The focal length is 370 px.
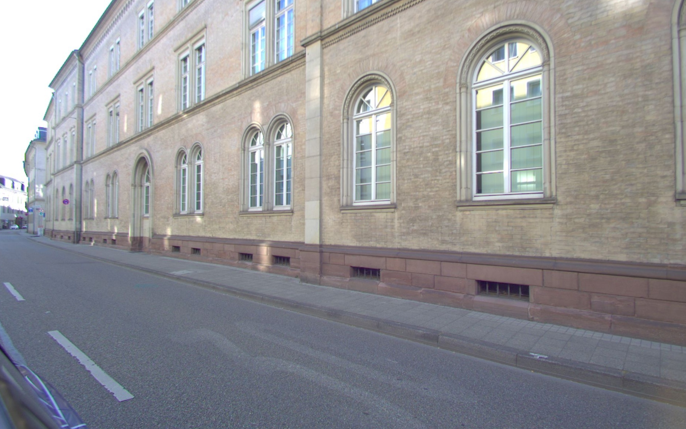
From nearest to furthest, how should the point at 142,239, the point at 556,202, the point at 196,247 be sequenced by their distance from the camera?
the point at 556,202 < the point at 196,247 < the point at 142,239

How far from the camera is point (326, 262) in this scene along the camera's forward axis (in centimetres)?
859

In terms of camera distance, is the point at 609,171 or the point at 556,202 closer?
the point at 609,171

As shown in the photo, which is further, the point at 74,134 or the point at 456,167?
the point at 74,134

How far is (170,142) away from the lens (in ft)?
52.7

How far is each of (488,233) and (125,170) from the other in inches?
808

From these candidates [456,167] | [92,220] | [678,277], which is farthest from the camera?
[92,220]

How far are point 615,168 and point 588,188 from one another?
0.40m

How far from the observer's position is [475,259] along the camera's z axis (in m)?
6.19

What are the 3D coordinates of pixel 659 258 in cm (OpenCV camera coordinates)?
(396, 54, 464)

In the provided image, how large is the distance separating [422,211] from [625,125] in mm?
3247

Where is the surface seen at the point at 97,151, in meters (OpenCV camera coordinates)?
(-16.58, -4.16, 24.58)

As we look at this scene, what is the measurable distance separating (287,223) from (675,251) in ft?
26.4

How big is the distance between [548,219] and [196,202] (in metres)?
12.7

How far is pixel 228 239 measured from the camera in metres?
12.5

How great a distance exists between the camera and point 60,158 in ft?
105

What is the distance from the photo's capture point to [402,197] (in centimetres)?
726

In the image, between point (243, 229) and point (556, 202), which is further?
point (243, 229)

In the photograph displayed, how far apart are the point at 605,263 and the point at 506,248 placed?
4.29ft

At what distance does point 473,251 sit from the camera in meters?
6.28

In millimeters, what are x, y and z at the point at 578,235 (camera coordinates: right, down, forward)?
(3328, 284, 5215)

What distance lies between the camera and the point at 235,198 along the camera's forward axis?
12.2m

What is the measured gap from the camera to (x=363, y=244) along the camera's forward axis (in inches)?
313
